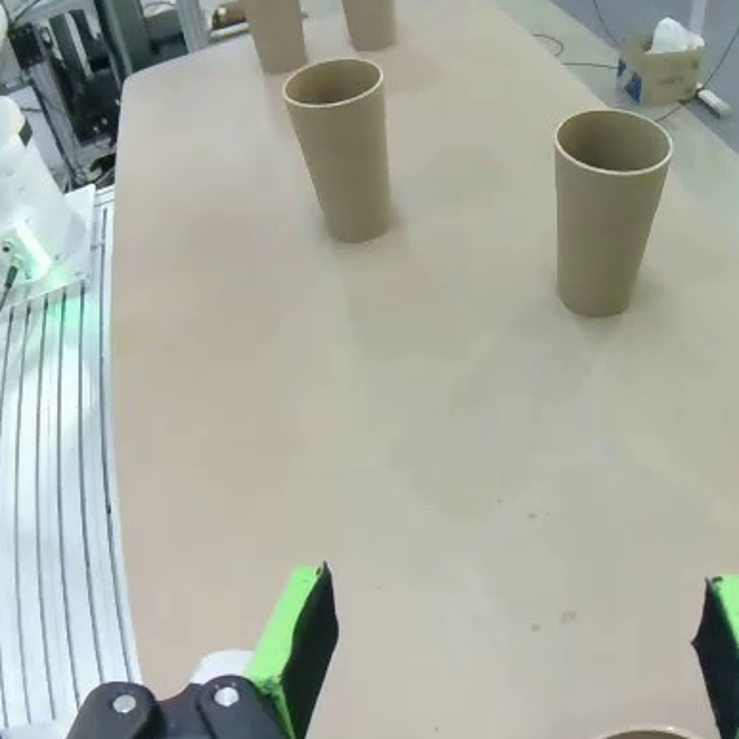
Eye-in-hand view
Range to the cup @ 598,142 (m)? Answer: 0.521
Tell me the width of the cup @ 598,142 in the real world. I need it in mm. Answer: 73
